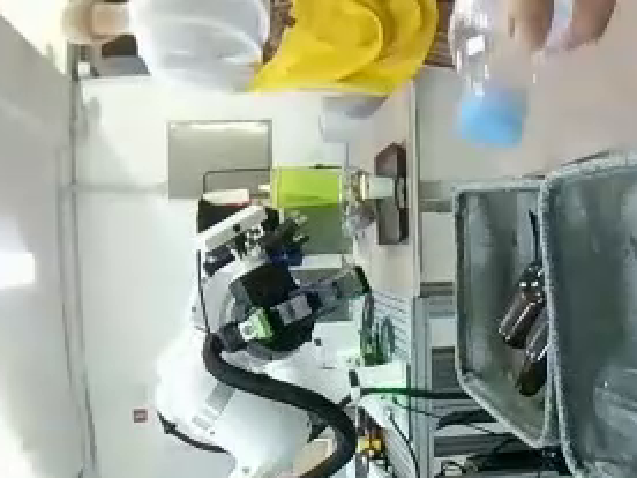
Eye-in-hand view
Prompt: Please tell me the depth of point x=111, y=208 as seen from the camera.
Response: It's 17.7 feet away.

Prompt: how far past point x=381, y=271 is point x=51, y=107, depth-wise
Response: That's about 8.6 feet.

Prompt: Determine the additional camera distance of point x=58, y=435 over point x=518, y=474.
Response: Something like 7.0 feet.

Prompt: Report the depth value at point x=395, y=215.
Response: Somewhere near 7.3 feet.

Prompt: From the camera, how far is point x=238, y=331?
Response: It's 2.6 feet away.

